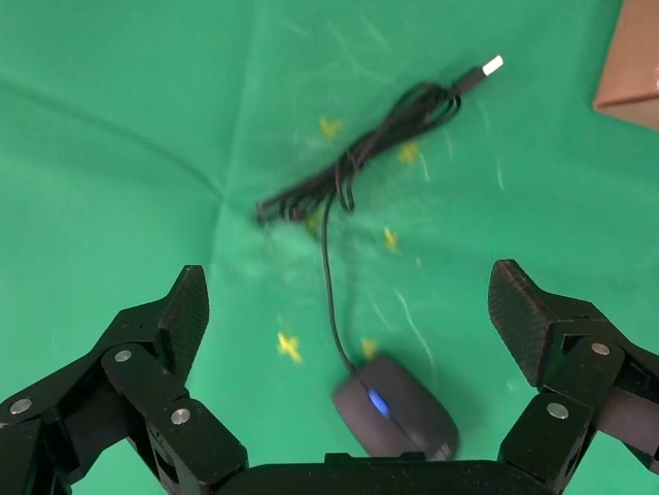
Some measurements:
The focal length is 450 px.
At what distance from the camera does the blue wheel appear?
311mm
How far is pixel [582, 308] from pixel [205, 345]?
232mm
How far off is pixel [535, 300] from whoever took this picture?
123mm
